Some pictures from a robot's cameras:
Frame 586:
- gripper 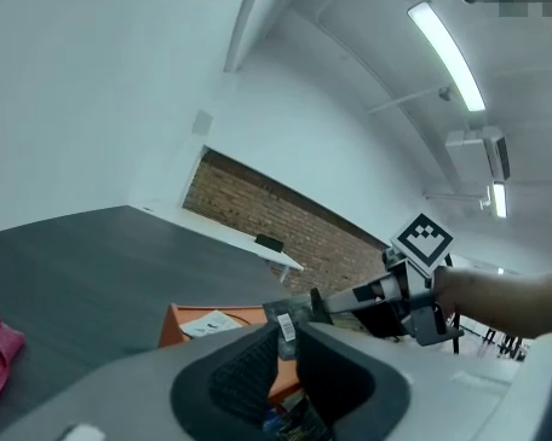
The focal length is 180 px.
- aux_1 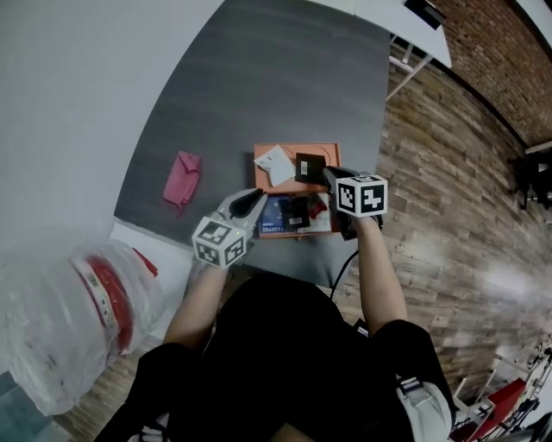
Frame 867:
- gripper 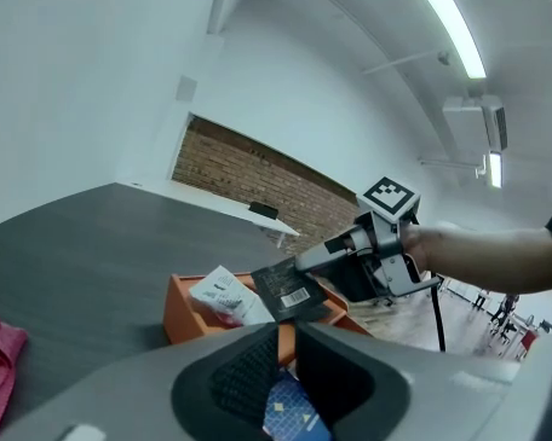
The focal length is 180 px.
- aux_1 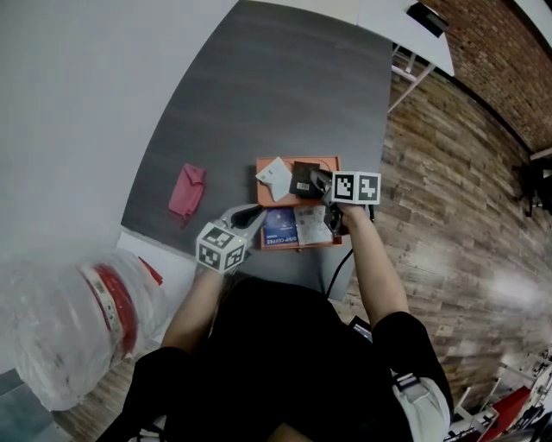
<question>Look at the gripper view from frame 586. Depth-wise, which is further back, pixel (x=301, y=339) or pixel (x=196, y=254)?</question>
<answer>pixel (x=196, y=254)</answer>
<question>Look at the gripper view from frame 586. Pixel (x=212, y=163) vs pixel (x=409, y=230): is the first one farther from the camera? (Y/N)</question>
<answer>Y</answer>
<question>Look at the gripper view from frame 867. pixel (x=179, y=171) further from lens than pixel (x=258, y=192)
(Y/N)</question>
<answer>N</answer>
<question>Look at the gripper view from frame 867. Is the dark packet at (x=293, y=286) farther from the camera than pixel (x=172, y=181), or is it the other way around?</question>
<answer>pixel (x=172, y=181)</answer>
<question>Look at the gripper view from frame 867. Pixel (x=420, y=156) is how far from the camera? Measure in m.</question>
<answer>2.76 m</answer>
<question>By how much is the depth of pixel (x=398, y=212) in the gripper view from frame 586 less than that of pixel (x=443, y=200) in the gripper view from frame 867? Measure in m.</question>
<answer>0.88 m</answer>
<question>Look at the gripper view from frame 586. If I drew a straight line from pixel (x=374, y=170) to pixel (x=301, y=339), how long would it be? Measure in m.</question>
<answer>2.68 m</answer>
